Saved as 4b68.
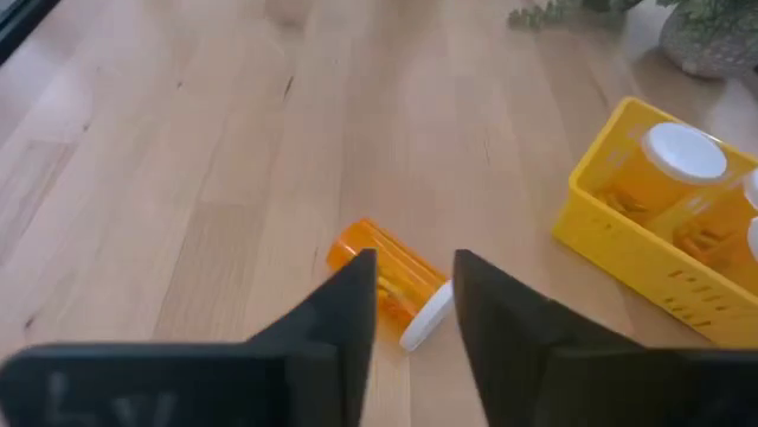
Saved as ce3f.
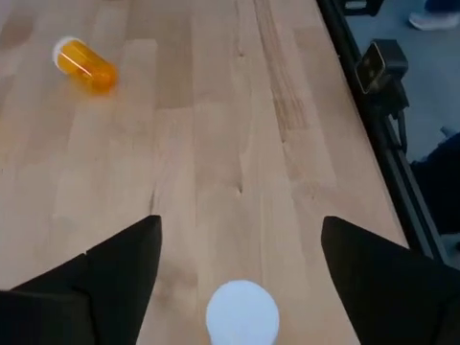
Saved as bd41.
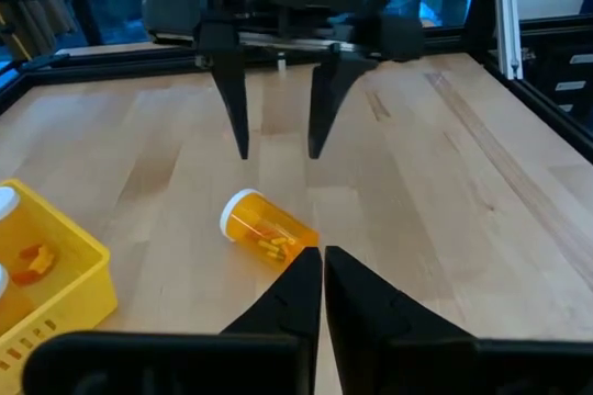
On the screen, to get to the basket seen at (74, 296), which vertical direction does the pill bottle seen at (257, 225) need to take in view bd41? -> Down
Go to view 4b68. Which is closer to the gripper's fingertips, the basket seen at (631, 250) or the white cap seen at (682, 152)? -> The basket
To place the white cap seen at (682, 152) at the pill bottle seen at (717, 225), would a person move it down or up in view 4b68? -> Down
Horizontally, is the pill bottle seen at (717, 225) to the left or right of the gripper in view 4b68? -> Right
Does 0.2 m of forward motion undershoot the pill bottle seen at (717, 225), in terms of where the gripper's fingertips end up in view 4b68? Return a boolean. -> False
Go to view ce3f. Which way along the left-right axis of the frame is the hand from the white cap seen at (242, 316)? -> Left
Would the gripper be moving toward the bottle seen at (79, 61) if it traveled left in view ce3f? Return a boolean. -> True
